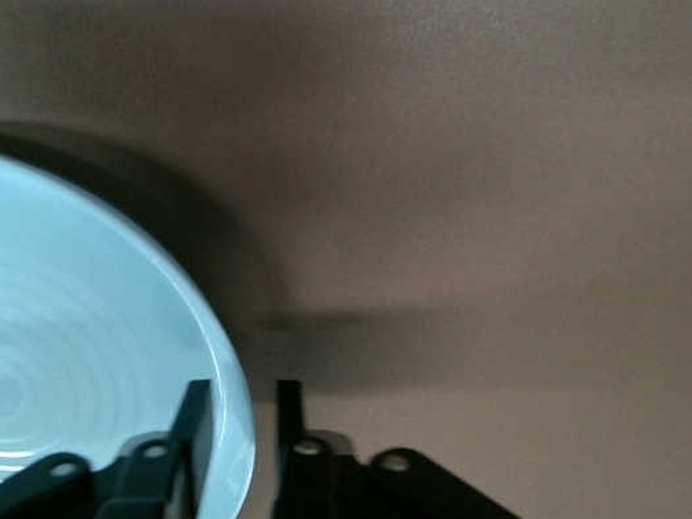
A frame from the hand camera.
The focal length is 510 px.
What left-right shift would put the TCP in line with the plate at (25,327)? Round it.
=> 7 cm left
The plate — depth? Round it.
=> ~16 cm
